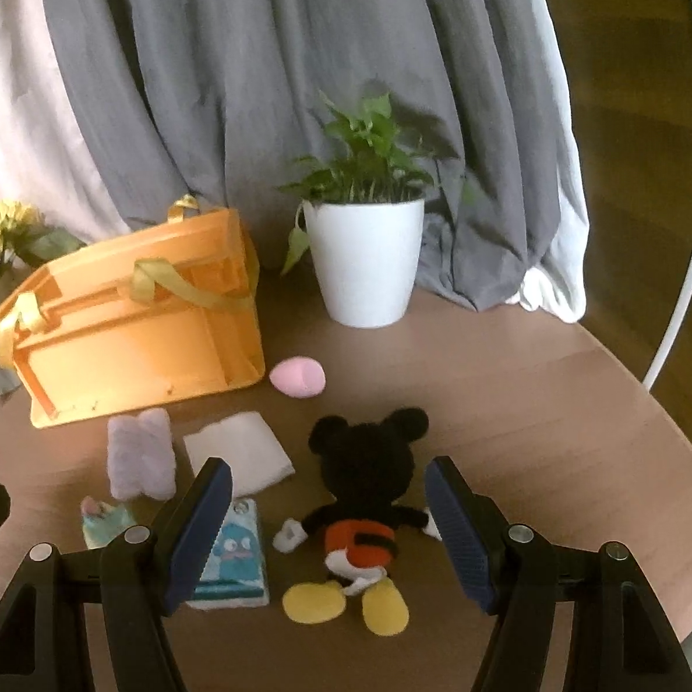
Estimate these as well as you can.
**Let's figure out how wide the plain white pot at (366,248) is. I need it in inches.**
4.7

**Quick one: the black mouse plush at (369,463) or the plain white pot at (366,248), which is farther out from the camera?**
plain white pot

